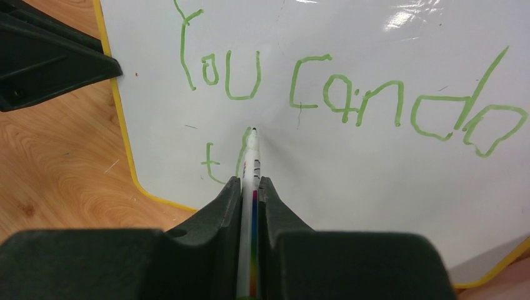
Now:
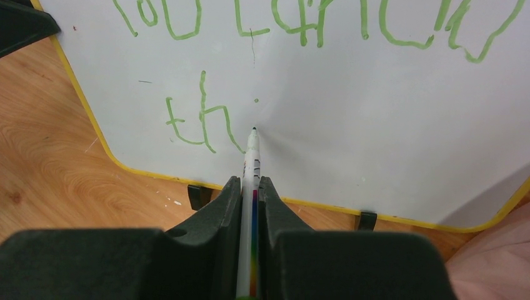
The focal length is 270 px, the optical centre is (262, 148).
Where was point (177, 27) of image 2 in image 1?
[234, 89]
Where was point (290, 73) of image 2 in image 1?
[328, 141]
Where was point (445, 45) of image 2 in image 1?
[461, 141]
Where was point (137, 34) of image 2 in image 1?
[195, 88]
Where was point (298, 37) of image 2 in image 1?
[341, 116]
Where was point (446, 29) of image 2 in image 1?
[463, 130]
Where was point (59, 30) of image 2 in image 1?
[121, 74]
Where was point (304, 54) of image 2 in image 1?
[342, 128]
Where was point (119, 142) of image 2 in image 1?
[148, 172]
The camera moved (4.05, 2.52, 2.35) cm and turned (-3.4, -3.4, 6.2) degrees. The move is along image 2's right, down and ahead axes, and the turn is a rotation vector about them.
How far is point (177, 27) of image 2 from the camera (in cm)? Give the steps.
In image 1: (234, 89)
Lens distortion: small
Corrected for the turn = (234, 89) rotated by (3.4, 3.4, -6.2) degrees = (243, 75)
Shift in x = 243 - 177 = 66 px
Pixels from centre = 243 - 262 = -19 px
Depth = (focal length × move right - pixels from centre × move ahead) / shift = (270 × 4.05 - (-19) × 2.35) / 66 = (1093.5 - (-44.65)) / 66 = 1138.15 / 66 = 17.2 cm
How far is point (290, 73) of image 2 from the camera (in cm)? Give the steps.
In image 1: (328, 141)
Lens distortion: small
Corrected for the turn = (328, 141) rotated by (3.4, 3.4, -6.2) degrees = (343, 117)
Shift in x = 343 - 290 = 53 px
Pixels from centre = 343 - 262 = 81 px
Depth = (focal length × move right - pixels from centre × move ahead) / shift = (270 × 4.05 - 81 × 2.35) / 53 = (1093.5 - 190.35) / 53 = 903.15 / 53 = 17.0 cm
